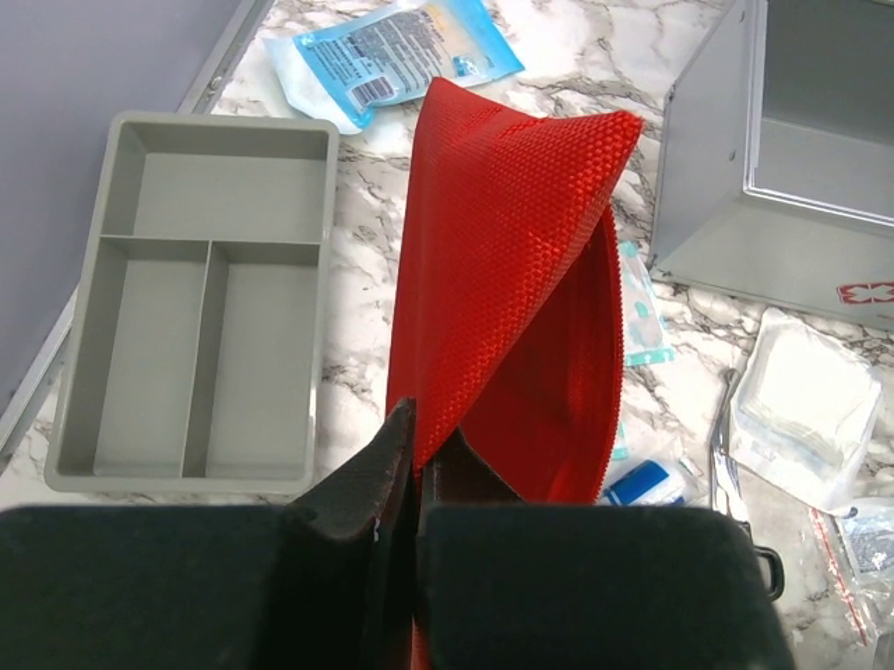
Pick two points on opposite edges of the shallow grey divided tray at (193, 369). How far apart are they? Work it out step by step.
Physical size ≈ 23.8 cm
Opposite edges: (177, 492), (207, 116)
Apparent size = √((207 - 177)² + (492 - 116)²) = 377 px
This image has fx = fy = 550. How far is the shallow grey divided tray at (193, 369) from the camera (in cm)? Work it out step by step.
Depth = focal length × physical size / apparent size = 550 × 23.8 / 377 = 34.7 cm
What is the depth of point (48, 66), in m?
0.31
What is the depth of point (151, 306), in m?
0.35
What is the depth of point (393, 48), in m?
0.39
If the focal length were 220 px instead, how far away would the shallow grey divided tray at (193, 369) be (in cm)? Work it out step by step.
Depth = focal length × physical size / apparent size = 220 × 23.8 / 377 = 13.9 cm
